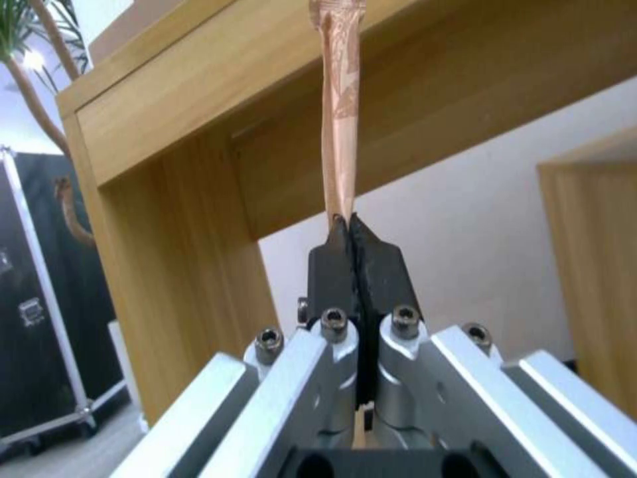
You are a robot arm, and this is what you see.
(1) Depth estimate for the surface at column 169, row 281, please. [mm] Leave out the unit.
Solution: 449
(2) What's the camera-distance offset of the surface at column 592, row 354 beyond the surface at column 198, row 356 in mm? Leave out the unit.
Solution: 205
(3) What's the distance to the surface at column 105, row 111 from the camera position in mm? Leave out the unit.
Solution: 363
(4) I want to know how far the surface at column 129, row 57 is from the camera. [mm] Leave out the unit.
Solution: 345
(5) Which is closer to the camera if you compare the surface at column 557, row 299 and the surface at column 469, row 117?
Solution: surface at column 469, row 117
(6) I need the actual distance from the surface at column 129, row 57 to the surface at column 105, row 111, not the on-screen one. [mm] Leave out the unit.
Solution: 58
